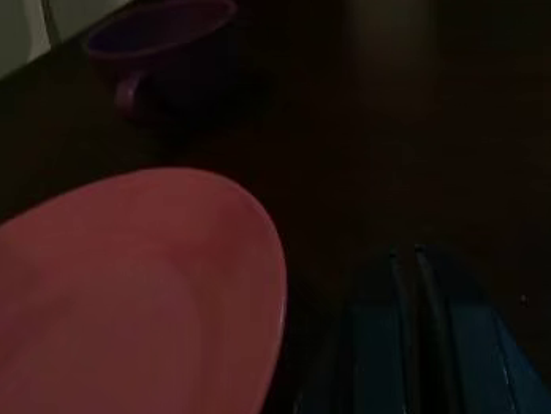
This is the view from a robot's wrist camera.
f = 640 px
Input: What's the camera depth reading for point (347,113)?
1) 37.3 cm
2) 53.8 cm
3) 17.9 cm
4) 25.8 cm
Output: 1)
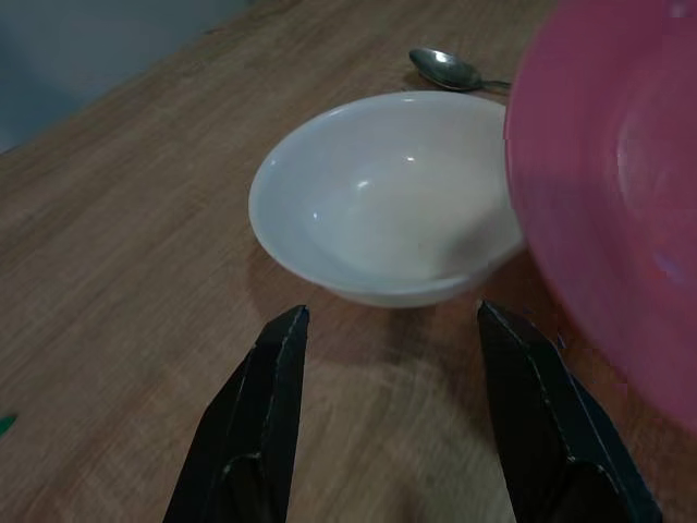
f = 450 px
Input: What's the camera depth reading for point (391,296)?
1) 38.9 cm
2) 18.0 cm
Output: 2)
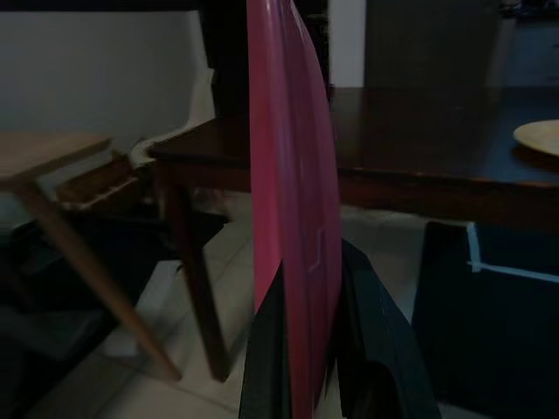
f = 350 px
Input: What's the camera depth reading for point (534,179)?
1) 69.3 cm
2) 40.0 cm
Output: 2)
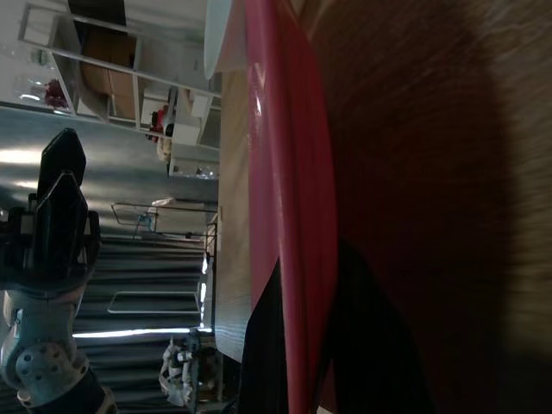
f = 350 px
Input: What's the camera depth reading for point (8,324)?
1) 13.5 cm
2) 28.6 cm
Output: 2)
